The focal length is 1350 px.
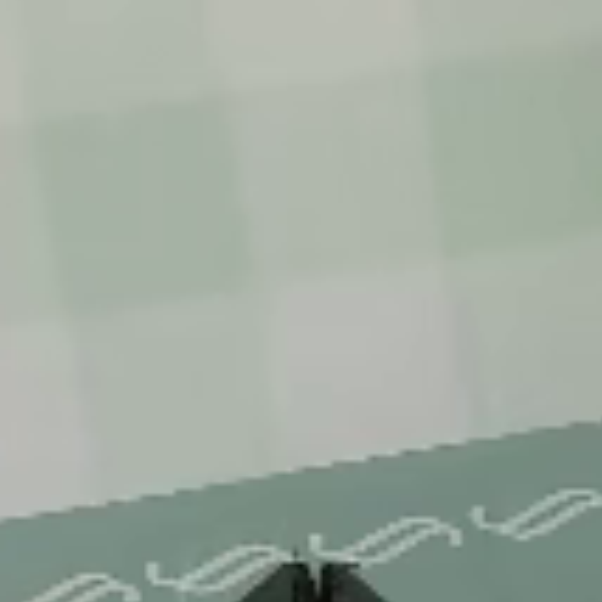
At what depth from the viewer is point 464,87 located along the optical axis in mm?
276

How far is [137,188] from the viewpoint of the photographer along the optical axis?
0.897ft

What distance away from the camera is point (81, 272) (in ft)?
0.900

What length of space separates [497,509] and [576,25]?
0.102 metres

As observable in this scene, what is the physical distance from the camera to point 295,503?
0.929ft

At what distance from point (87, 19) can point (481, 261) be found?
0.092m

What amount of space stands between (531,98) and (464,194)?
0.024 meters

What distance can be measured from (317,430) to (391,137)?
6.2 cm

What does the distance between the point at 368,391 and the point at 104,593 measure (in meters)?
0.070

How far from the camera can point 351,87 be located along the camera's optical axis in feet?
0.901

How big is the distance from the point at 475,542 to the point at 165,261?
0.089 metres

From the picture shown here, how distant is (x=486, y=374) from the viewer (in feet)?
0.931

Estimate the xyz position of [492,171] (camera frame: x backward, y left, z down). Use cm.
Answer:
(-27.9, -3.9, -2.6)

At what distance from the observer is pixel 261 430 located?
28.1 centimetres

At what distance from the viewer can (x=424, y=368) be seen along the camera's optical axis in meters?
0.283

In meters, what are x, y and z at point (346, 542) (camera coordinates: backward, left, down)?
(-0.285, -0.010, 0.051)

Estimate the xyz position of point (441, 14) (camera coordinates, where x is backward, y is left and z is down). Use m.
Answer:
(-0.274, -0.028, -0.057)

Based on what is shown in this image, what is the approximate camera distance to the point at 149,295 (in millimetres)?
276
